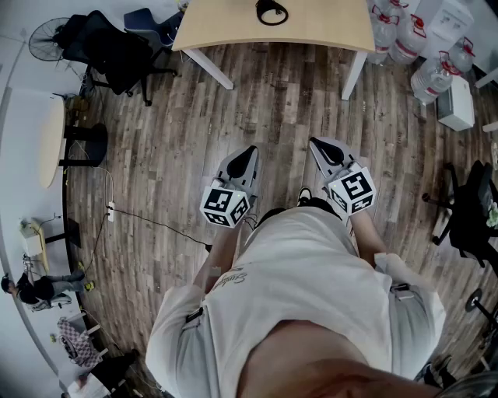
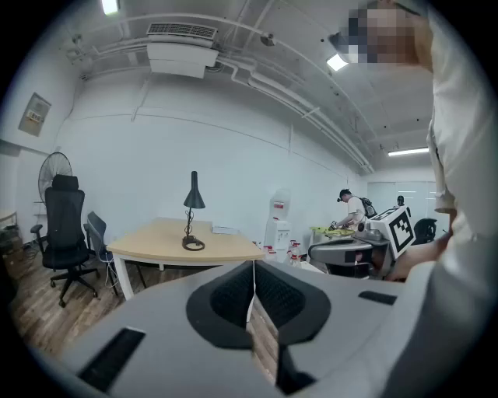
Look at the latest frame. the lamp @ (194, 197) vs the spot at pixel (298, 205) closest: the lamp @ (194, 197)
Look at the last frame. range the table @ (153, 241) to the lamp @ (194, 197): 0.44 metres
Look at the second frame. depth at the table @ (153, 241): 0.64 metres
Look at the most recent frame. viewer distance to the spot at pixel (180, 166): 1.39 metres
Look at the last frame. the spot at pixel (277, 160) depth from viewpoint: 1.95 metres
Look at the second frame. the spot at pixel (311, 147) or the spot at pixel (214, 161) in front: the spot at pixel (214, 161)
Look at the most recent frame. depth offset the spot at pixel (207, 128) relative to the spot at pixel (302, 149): -0.70 metres
